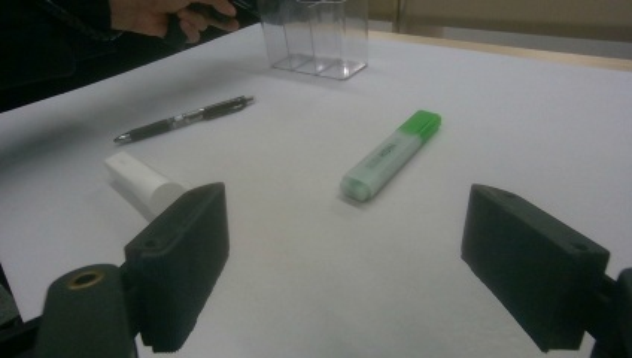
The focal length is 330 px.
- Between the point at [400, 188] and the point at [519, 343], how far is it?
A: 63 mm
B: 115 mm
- B
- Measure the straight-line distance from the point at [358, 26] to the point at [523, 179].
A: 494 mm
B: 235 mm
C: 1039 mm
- B
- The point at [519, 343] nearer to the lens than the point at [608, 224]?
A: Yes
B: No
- A
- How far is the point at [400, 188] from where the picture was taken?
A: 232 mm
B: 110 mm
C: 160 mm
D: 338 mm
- A
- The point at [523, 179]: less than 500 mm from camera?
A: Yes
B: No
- A
